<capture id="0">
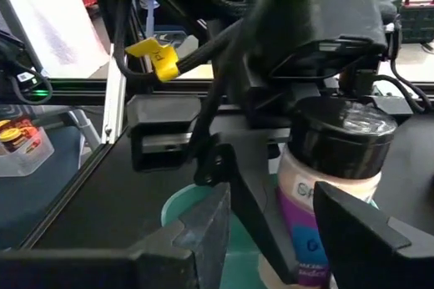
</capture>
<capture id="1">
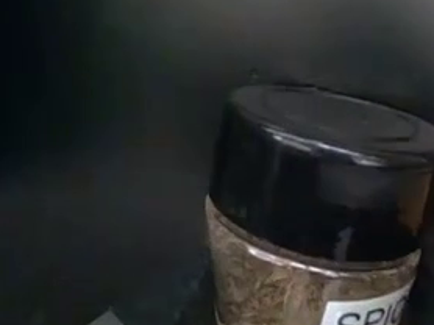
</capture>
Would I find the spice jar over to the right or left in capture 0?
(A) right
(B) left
B
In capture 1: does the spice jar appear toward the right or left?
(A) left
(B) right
B
